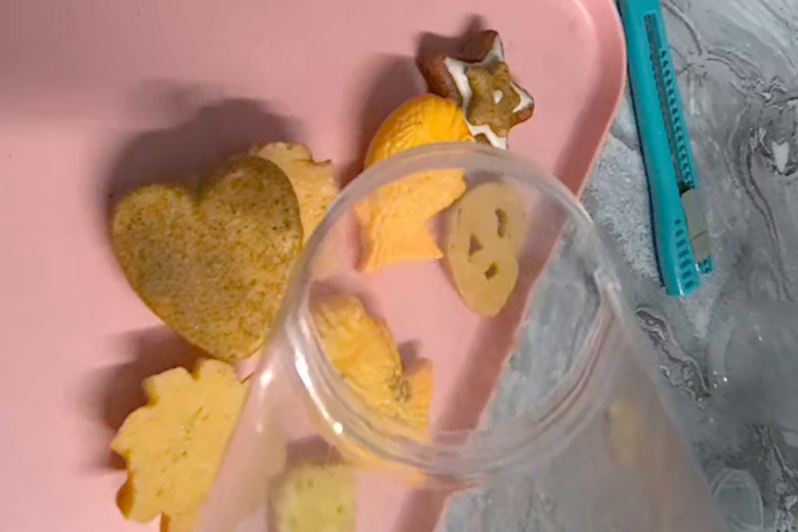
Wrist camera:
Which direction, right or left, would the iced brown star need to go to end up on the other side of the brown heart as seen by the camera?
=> left
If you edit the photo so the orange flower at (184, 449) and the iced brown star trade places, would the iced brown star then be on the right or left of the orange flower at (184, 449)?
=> left
